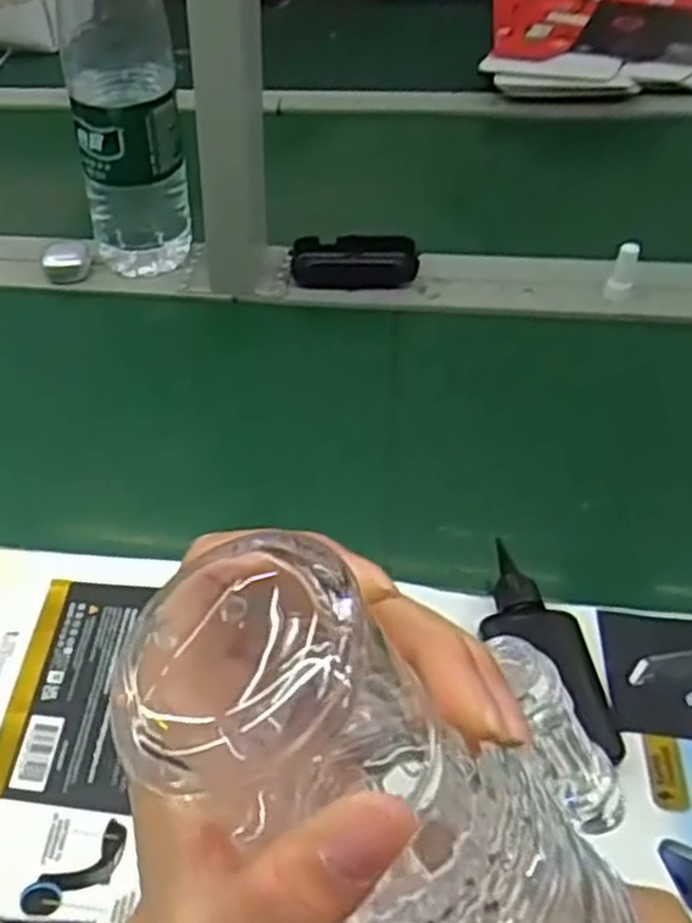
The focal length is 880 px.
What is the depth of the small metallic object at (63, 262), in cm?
81.5
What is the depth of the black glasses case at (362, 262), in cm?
79.0
